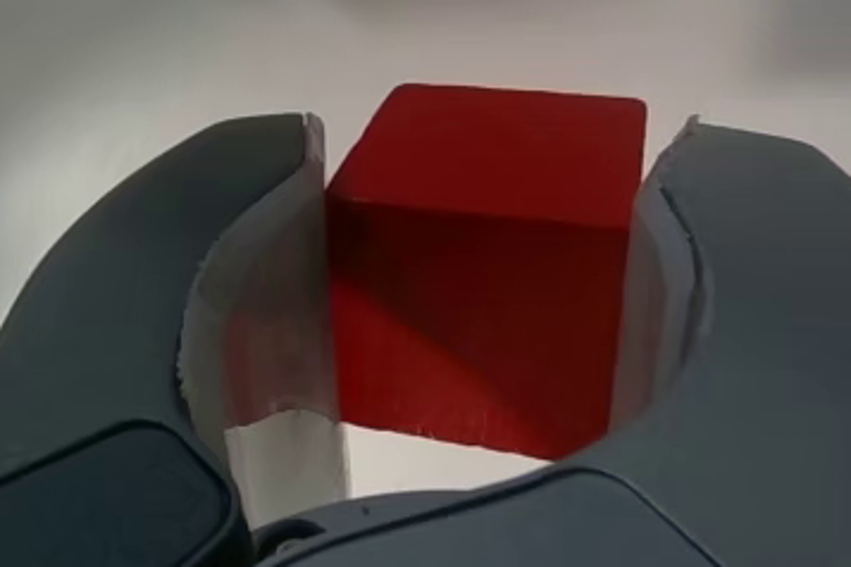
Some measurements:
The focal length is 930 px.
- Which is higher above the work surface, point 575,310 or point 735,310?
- It's point 735,310.
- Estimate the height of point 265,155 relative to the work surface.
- Its height is 9.3 centimeters.
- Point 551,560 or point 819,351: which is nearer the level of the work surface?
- It's point 819,351.
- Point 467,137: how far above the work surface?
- It's 6.9 centimeters up.
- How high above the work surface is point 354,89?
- Its height is 0.0 centimeters.
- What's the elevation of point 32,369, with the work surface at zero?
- Its height is 12.9 centimeters.
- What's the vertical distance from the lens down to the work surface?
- It's 18.5 centimeters up.
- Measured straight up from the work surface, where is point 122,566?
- Its height is 14.5 centimeters.
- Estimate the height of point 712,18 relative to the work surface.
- Its height is 0.0 centimeters.
